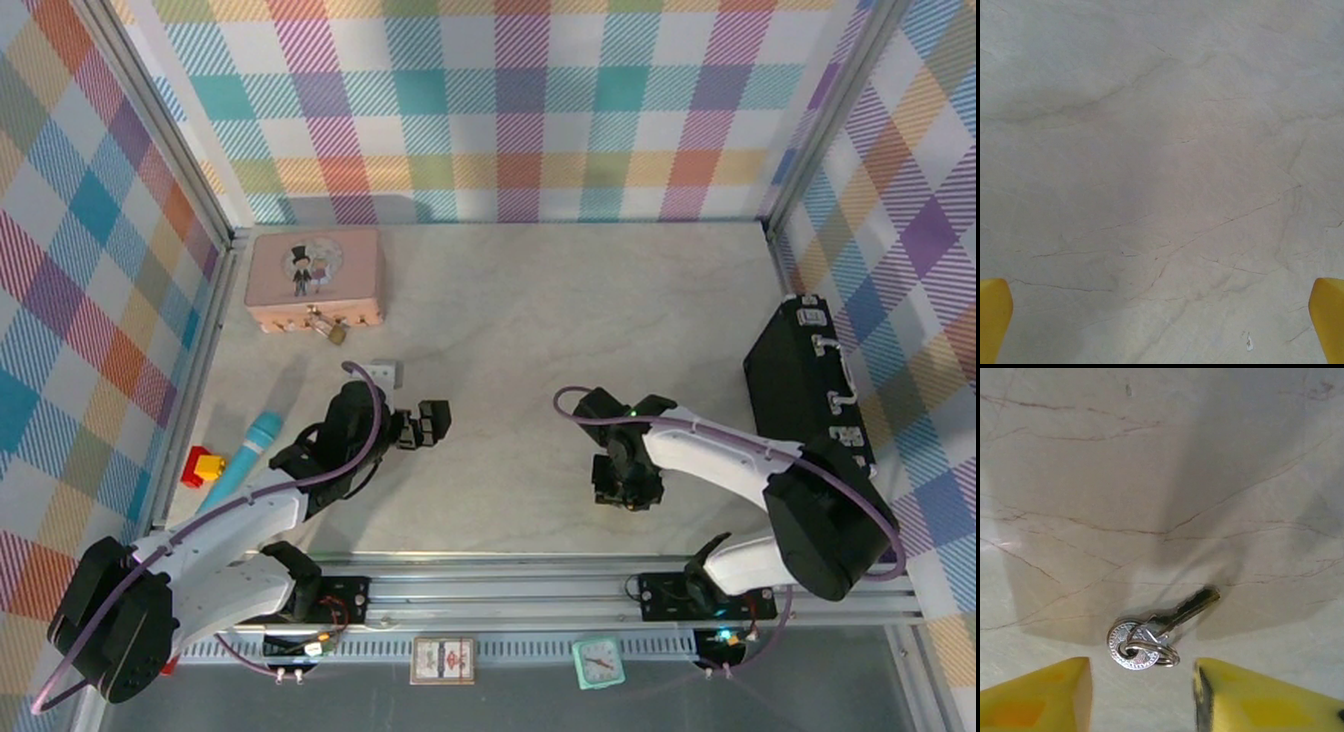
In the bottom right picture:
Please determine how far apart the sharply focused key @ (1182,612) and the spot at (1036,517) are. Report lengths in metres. Approximately 0.044 m
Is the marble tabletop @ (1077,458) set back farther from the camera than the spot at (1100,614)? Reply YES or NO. NO
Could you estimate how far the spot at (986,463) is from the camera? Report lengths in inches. Approximately 2.8 in
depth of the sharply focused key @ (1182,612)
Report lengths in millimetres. Approximately 95 mm
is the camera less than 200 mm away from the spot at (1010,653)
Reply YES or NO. YES
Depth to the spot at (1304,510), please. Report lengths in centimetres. Approximately 8.4 cm
